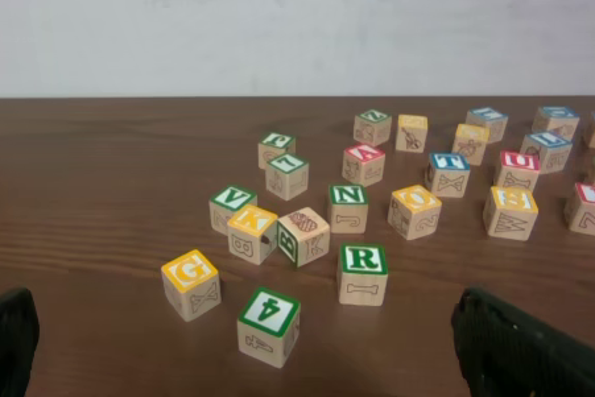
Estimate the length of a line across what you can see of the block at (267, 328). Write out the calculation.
Real size ≈ 4.3 cm
Edges: (255, 358), (282, 294)
Size in the image = √((282 - 255)² + (358 - 294)²) = 69 px
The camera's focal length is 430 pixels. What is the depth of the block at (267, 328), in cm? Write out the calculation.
Distance from the camera = focal length · real size / size in the image = 430 · 4.3 / 69 = 26.8 cm
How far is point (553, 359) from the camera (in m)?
0.065
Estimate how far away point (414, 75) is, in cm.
58.8
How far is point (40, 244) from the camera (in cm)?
37.0
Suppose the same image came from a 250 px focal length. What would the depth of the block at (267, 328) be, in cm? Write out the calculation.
Distance from the camera = focal length · real size / size in the image = 250 · 4.3 / 69 = 15.6 cm
